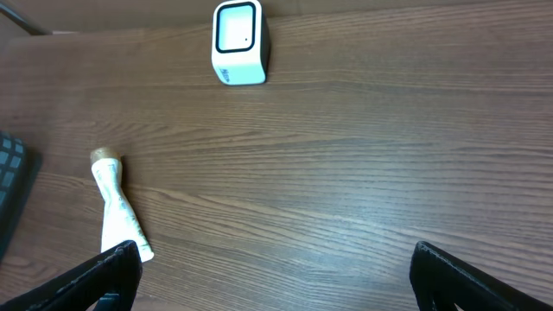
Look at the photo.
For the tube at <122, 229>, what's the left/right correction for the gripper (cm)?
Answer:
left 24 centimetres
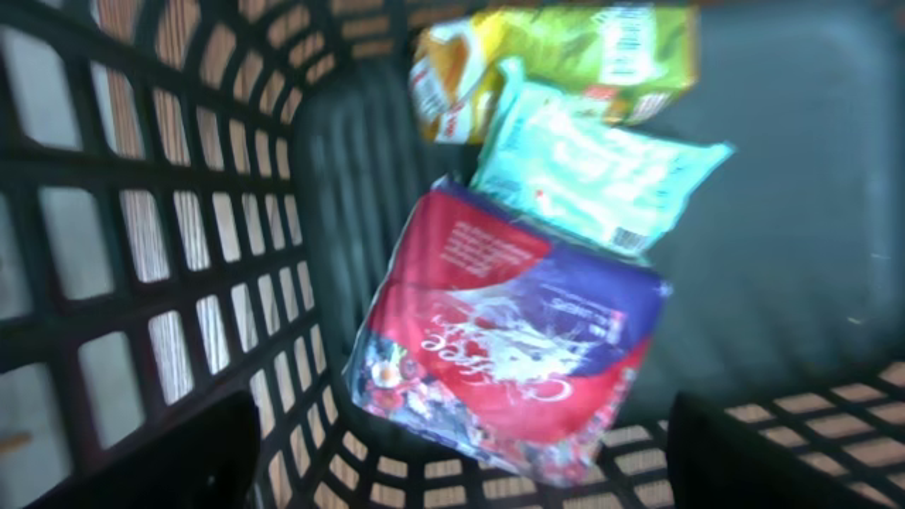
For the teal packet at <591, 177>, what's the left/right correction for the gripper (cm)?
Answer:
right 7 centimetres
